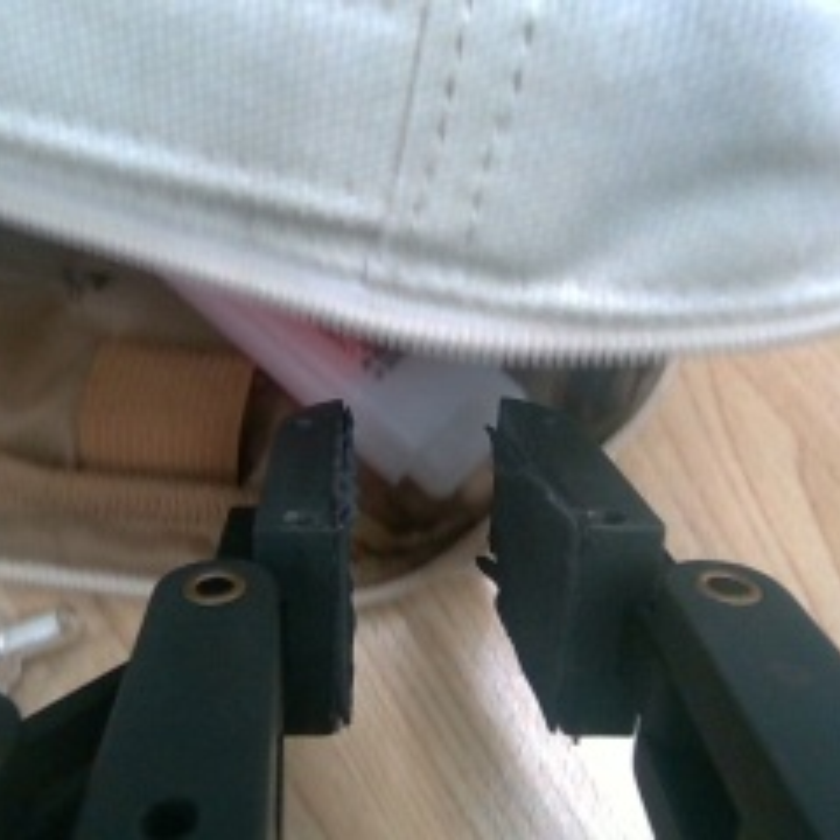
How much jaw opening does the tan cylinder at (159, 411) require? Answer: around 0.7 inches
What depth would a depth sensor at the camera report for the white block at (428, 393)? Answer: around 4.0 inches
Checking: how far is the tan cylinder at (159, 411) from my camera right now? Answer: around 3.9 inches
